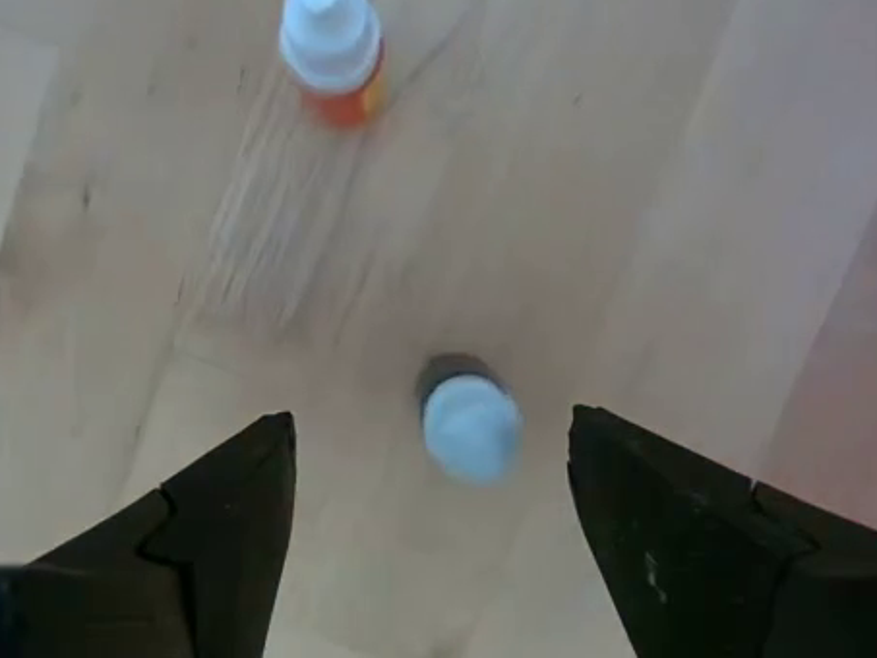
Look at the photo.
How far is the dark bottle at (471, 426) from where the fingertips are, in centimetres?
0.8 centimetres
